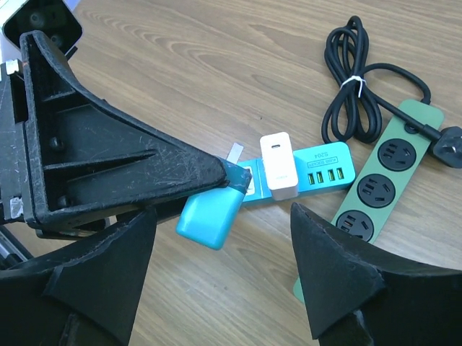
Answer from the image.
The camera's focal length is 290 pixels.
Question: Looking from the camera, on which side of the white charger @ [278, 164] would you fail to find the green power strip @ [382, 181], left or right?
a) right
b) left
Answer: b) left

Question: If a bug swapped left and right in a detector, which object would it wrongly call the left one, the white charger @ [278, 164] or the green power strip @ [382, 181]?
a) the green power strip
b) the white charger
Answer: a) the green power strip

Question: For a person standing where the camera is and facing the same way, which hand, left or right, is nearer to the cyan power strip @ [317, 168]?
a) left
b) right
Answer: b) right

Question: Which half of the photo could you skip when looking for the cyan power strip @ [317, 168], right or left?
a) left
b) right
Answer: a) left

